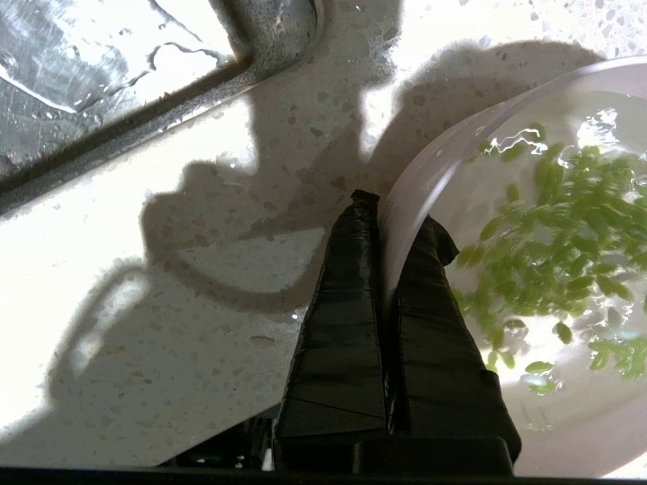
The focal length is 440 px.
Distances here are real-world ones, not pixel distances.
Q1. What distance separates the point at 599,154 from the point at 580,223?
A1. Approximately 1 in

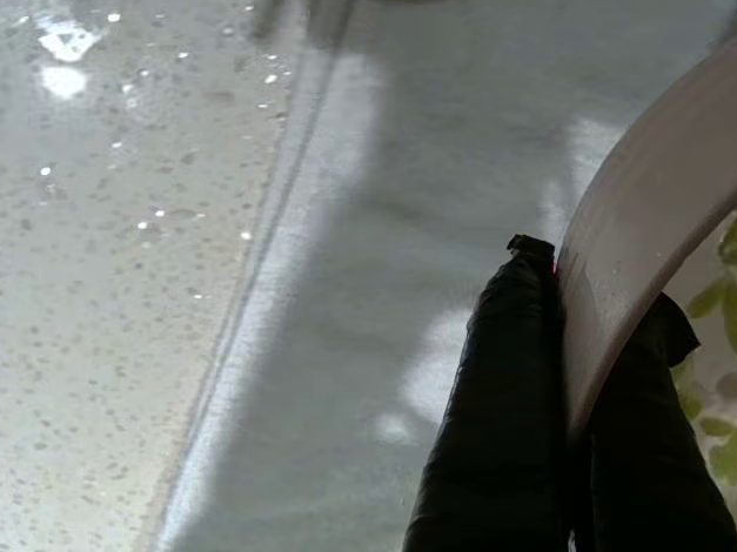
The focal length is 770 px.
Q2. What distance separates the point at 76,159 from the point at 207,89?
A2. Approximately 2 in

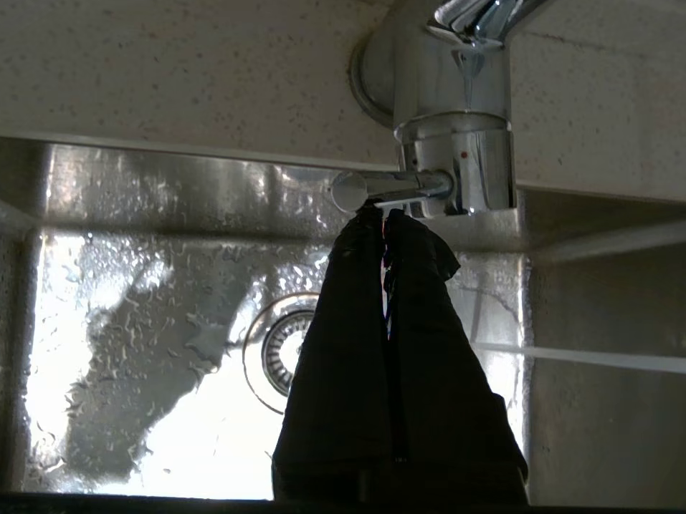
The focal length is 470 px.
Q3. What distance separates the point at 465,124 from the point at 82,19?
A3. Approximately 6 in

